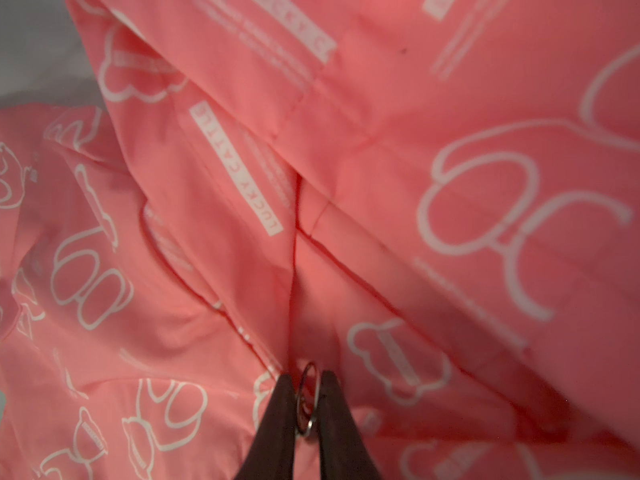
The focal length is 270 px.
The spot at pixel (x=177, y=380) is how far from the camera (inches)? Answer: 4.4 inches
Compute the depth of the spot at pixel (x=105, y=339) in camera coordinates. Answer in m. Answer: 0.112 metres
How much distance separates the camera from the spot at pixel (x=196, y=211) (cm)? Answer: 9.4 centimetres
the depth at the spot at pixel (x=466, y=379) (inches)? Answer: 3.4 inches
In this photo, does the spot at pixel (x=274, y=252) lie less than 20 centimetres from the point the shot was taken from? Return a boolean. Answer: True
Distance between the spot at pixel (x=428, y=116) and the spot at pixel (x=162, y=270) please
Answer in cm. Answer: 10.8 centimetres
